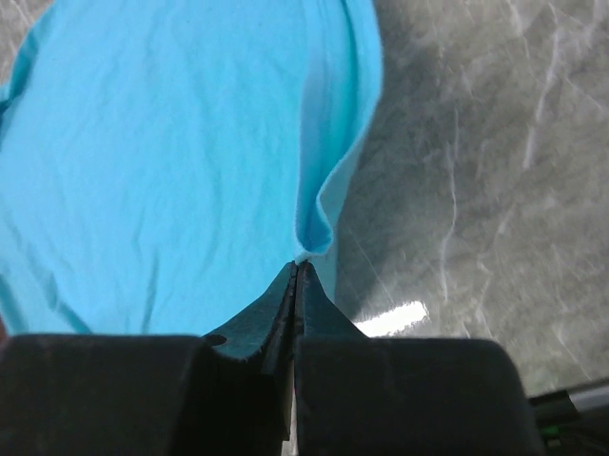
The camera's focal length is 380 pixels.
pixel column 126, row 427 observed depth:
2.9 cm.
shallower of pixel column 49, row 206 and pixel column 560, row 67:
Pixel column 560, row 67.
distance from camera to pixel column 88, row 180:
39.4 cm.
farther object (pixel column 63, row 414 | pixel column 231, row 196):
Pixel column 231, row 196.
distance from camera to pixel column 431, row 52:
24.9 cm.
